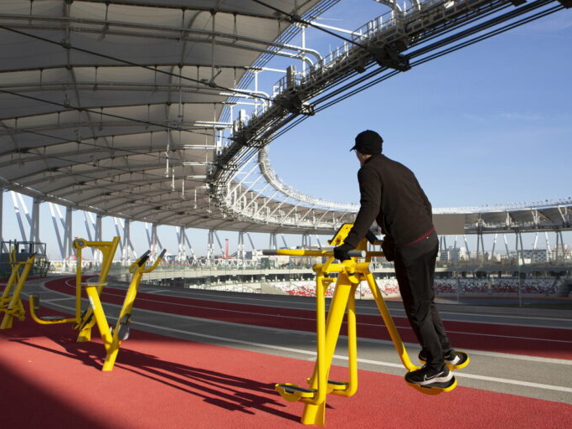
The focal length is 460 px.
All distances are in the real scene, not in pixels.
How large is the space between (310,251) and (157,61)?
64.6 ft

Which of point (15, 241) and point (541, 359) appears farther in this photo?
point (15, 241)

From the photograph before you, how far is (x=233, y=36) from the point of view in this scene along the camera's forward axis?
18.4 m

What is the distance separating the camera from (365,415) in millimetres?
3868

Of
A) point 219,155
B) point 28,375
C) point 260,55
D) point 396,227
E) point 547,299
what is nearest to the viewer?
point 396,227

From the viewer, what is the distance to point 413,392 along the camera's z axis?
14.8 feet

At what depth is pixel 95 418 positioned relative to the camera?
13.1 ft

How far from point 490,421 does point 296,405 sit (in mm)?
1608

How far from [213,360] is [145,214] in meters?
62.2

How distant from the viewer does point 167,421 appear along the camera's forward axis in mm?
3854

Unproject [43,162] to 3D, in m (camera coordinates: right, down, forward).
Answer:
(-19.36, -4.12, 37.16)

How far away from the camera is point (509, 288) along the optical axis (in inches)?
591

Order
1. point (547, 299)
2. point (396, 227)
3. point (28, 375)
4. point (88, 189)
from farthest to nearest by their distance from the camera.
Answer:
point (88, 189) → point (547, 299) → point (28, 375) → point (396, 227)

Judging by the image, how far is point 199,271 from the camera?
3997 centimetres

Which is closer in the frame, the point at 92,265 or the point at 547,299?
the point at 547,299

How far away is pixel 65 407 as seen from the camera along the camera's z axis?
171 inches

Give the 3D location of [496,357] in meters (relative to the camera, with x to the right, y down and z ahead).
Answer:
(2.87, 1.95, 6.29)

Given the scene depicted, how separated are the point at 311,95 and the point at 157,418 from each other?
57.6 ft

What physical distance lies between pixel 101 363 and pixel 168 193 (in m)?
45.9

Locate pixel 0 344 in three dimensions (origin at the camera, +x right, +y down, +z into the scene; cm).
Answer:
(-463, 211, 753)

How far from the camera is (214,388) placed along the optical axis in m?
4.84

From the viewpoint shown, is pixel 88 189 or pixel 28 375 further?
pixel 88 189

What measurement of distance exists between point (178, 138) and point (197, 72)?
434 inches
